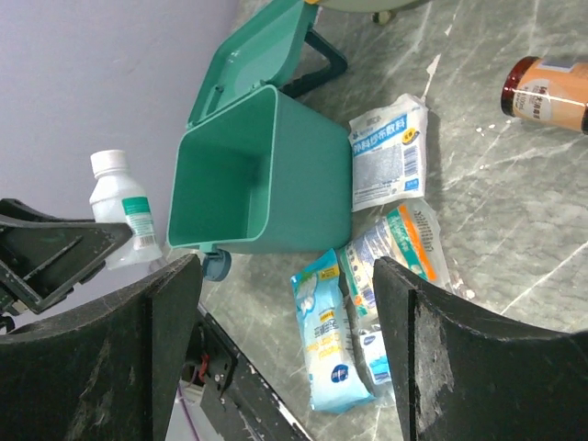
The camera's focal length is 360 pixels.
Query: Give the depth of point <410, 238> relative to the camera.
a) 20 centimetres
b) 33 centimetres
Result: b
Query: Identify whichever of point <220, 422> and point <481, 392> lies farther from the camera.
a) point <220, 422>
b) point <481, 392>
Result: a
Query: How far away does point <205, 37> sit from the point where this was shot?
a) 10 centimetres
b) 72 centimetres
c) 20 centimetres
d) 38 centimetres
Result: b
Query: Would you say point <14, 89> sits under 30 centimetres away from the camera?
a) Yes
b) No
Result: b
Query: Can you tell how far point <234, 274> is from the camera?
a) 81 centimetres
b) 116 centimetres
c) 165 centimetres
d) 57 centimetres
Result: d
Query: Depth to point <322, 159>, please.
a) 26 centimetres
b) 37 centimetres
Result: b
